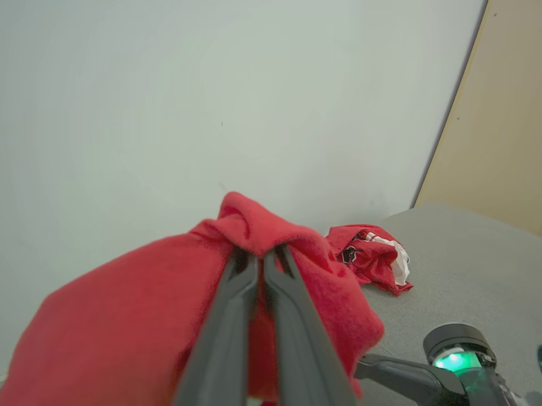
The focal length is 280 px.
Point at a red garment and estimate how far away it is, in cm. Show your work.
Pixel: (370, 255)
Edge pixels: (344, 225), (405, 290)
Apparent size = √((405 − 344)² + (290 − 225)²) = 89 px
Real size ≈ 16.9 cm
Depth = focal length × real size / apparent size = 280 × 16.9 / 89 = 53.2 cm
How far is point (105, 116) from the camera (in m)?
0.502
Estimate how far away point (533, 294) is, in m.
0.573
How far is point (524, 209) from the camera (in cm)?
111.4
